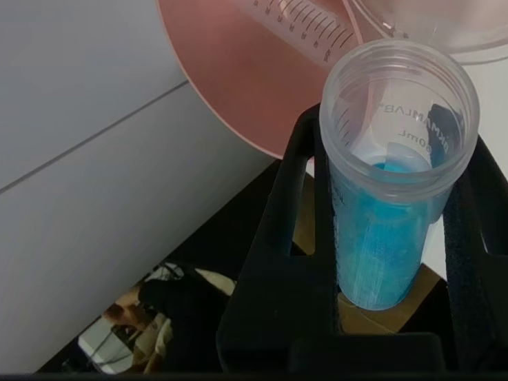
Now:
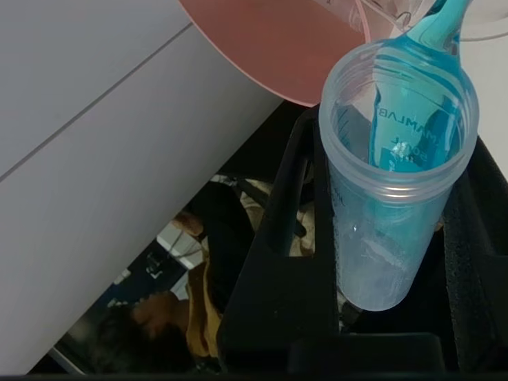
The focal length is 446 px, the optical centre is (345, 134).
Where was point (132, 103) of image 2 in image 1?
[99, 162]
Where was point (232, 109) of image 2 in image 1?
[197, 185]
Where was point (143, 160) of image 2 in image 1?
[96, 228]
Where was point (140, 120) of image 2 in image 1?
[104, 183]
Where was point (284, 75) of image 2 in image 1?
[271, 132]
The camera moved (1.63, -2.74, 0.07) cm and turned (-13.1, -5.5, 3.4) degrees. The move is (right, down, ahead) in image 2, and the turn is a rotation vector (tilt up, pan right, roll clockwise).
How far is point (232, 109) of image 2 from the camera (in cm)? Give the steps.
In image 1: (197, 185)
Lens distortion: small
Without the rotation = (197, 185) rotated by (13.1, 5.5, -3.4) degrees = (244, 90)
Disparity in y = 90 − 109 = -19 px
Pixels from centre = 90 − 134 = -44 px
Depth = (focal length × move down − pixels from centre × move ahead) ÷ disparity = (446 × (-2.74) − (-44) × 0.07) ÷ (-19) = (-1222.04 − (-3.08)) ÷ (-19) = -1218.96 ÷ (-19) = 64.2 cm
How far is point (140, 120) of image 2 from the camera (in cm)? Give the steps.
In image 1: (104, 183)
Lens distortion: small
Without the rotation = (104, 183) rotated by (13.1, 5.5, -3.4) degrees = (157, 93)
Disparity in y = 93 − 120 = -27 px
Pixels from centre = 93 − 134 = -41 px
Depth = (focal length × move down − pixels from centre × move ahead) ÷ disparity = (446 × (-2.74) − (-41) × 0.07) ÷ (-27) = (-1222.04 − (-2.87)) ÷ (-27) = -1219.17 ÷ (-27) = 45.2 cm
